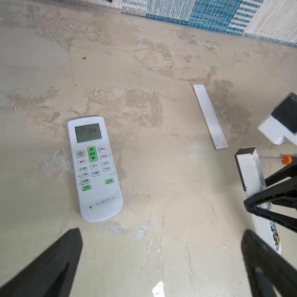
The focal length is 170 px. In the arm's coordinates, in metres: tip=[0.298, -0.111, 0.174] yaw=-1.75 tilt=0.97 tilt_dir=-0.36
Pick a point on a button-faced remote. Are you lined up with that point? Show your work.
Button-faced remote: at (93, 167)
Where the gripper would land if lowered straight down: (128, 238)
Offset right in the picture ≈ -0.058 m
Offset up in the picture ≈ 0.085 m
Picture right, in the arm's axes = (cos(yaw), sin(yaw)) = (cos(-1.75), sin(-1.75)) = (-0.178, -0.984)
Picture up, in the arm's axes = (-sin(yaw), cos(yaw)) = (0.984, -0.178)
Move = offset right × picture right + offset up × picture up = -0.058 × (-0.178, -0.984) + 0.085 × (0.984, -0.178) = (0.094, 0.042) m
Target = tip + move = (0.298, -0.111) + (0.094, 0.042) = (0.392, -0.069) m
Distance to move = √(0.094² + 0.042²) = 0.103 m
Lined up (within 0.02 m)? 0.103 ≥ 0.02, so no
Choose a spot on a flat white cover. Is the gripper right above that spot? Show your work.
Flat white cover: at (209, 117)
Where the gripper would land if lowered straight down: (128, 238)
Offset right in the picture ≈ 0.154 m
Offset up in the picture ≈ 0.215 m
Picture right, in the arm's axes = (cos(yaw), sin(yaw)) = (cos(-1.75), sin(-1.75)) = (-0.178, -0.984)
Picture up, in the arm's axes = (-sin(yaw), cos(yaw)) = (0.984, -0.178)
Move = offset right × picture right + offset up × picture up = 0.154 × (-0.178, -0.984) + 0.215 × (0.984, -0.178) = (0.184, -0.190) m
Target = tip + move = (0.298, -0.111) + (0.184, -0.190) = (0.482, -0.301) m
Distance to move = √(0.184² + (-0.190)²) = 0.264 m
Lined up (within 0.02 m)? 0.264 ≥ 0.02, so no
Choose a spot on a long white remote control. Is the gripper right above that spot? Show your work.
Long white remote control: at (250, 175)
Where the gripper would land if lowered straight down: (128, 238)
Offset right in the picture ≈ 0.149 m
Offset up in the picture ≈ 0.071 m
Picture right, in the arm's axes = (cos(yaw), sin(yaw)) = (cos(-1.75), sin(-1.75)) = (-0.178, -0.984)
Picture up, in the arm's axes = (-sin(yaw), cos(yaw)) = (0.984, -0.178)
Move = offset right × picture right + offset up × picture up = 0.149 × (-0.178, -0.984) + 0.071 × (0.984, -0.178) = (0.043, -0.159) m
Target = tip + move = (0.298, -0.111) + (0.043, -0.159) = (0.341, -0.270) m
Distance to move = √(0.043² + (-0.159)²) = 0.165 m
Lined up (within 0.02 m)? 0.165 ≥ 0.02, so no
